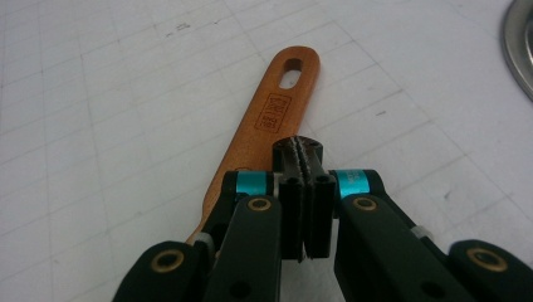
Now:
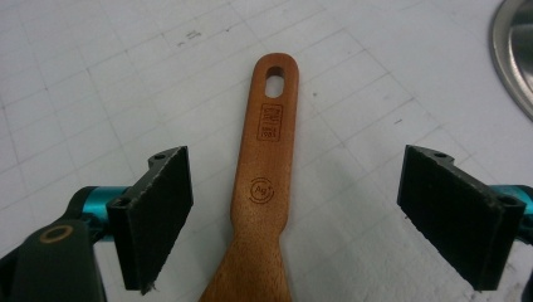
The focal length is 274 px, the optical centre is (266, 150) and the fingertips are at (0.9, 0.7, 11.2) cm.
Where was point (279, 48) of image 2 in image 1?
[263, 38]
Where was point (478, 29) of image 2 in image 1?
[488, 21]
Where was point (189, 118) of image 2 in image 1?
[161, 102]
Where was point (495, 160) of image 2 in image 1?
[497, 161]
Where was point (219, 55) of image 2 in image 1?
[202, 45]
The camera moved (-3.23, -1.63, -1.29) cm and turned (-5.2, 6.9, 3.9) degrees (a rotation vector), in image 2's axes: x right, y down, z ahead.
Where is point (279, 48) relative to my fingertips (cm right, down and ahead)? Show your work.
Same point in image 1: (263, 38)
Lens distortion: small
Without the rotation = (263, 38) rotated by (5.2, -6.9, -3.9) degrees = (220, 8)
Parallax in x = 220 - 279 = -59 px
Pixels from centre = 220 - 266 = -46 px
Depth = (focal length * move right - pixels from centre * move ahead) / parallax = (274 * (-3.23) - (-46) * (-1.29)) / (-59) = (-885.02 - 59.34) / (-59) = -944.36 / (-59) = 16.0 cm
Right of the camera = (x - centre x) * depth / focal length = (279 - 266) * 16.0 / 274 = 0.8 cm
Down from the camera = (y - centre y) * depth / focal length = (48 - 150) * 16.0 / 274 = -6.0 cm
From the fingertips = (right, down, depth) - fingertips = (0.8, -6.0, 16.0) - (0.9, 0.7, 11.2) = (-0.1, -6.7, 4.8) cm
Between the fingers? no
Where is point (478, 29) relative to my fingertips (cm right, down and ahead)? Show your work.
Same point in image 1: (488, 21)
Lens distortion: small
Without the rotation = (488, 21) rotated by (5.2, -6.9, -3.9) degrees = (437, -12)
Parallax in x = 437 - 478 = -41 px
Pixels from centre = 437 - 266 = 171 px
Depth = (focal length * move right - pixels from centre * move ahead) / parallax = (274 * (-3.23) - 171 * (-1.29)) / (-41) = (-885.02 - (-220.59)) / (-41) = -664.43 / (-41) = 16.2 cm
Right of the camera: about 12.7 cm
Down from the camera: about -7.2 cm
From the fingertips = (right, down, depth) - fingertips = (12.7, -7.2, 16.2) - (0.9, 0.7, 11.2) = (11.8, -7.9, 5.0) cm
Between the fingers? no
